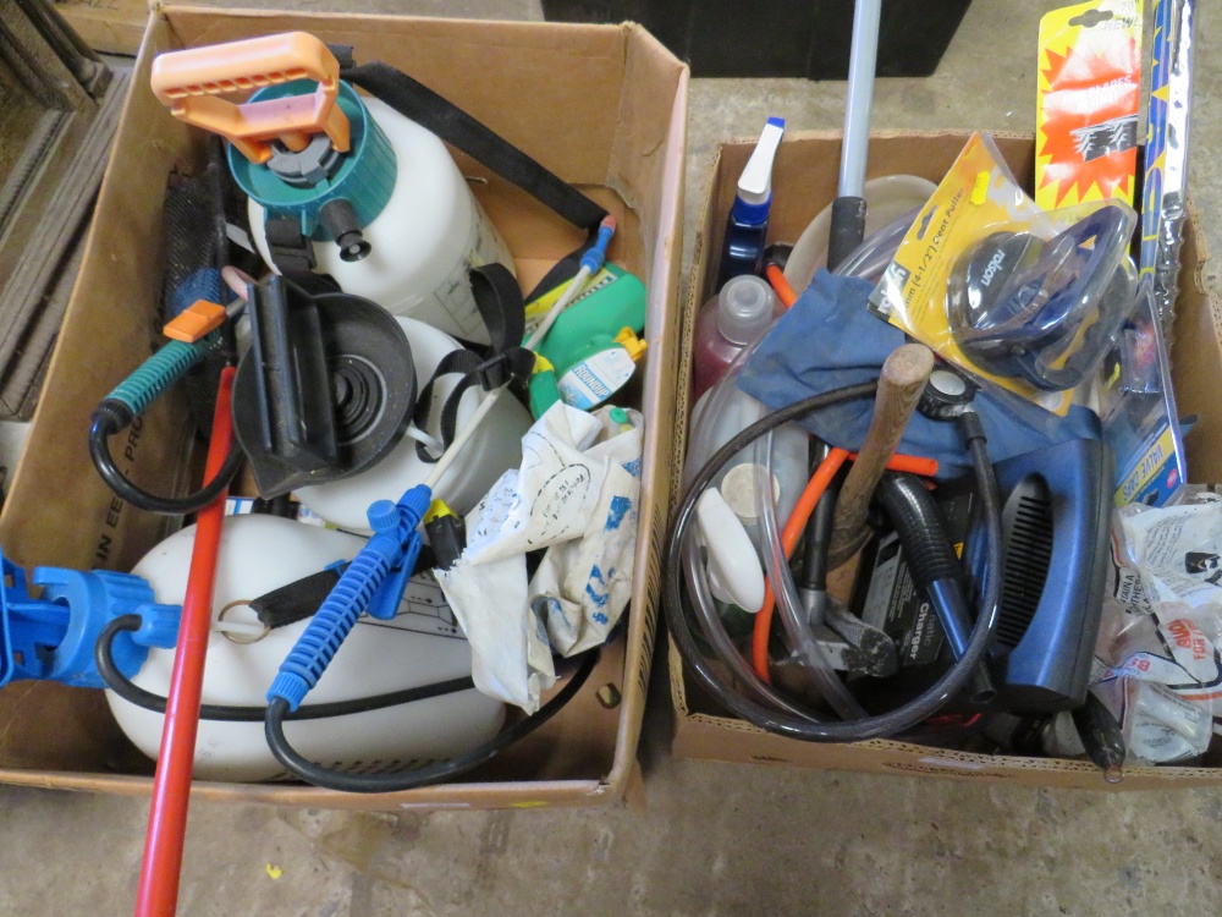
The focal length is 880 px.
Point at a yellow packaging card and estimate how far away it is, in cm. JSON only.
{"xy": [946, 242], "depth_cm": 62.1}
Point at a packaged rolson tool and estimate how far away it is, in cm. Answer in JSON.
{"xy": [1012, 280], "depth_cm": 60.7}
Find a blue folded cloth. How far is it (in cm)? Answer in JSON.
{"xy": [858, 358], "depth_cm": 61.1}
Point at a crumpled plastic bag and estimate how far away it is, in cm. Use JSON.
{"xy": [577, 556], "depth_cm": 53.7}
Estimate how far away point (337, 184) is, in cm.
56.5
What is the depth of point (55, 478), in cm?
57.1
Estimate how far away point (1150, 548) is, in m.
0.530
